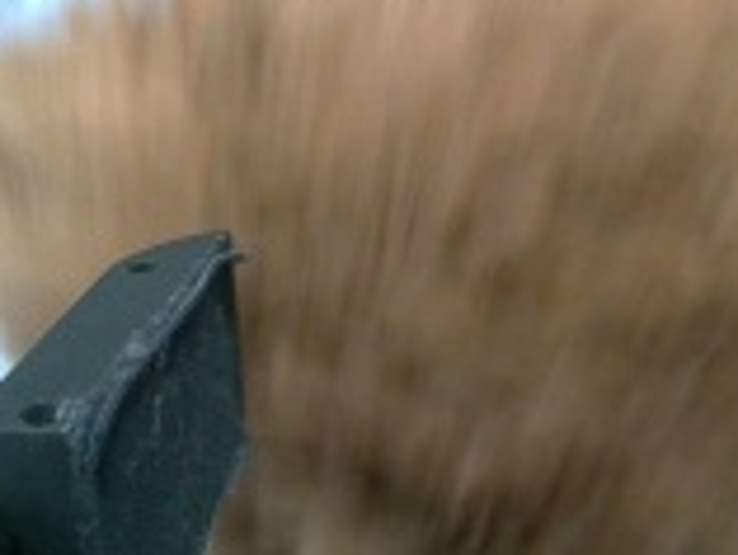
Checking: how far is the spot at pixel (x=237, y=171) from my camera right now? The spot at pixel (x=237, y=171) sits about 108 millimetres away.
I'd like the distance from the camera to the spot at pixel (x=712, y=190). Approximately 109 millimetres.
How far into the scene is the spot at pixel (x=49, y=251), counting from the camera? About 123 millimetres.
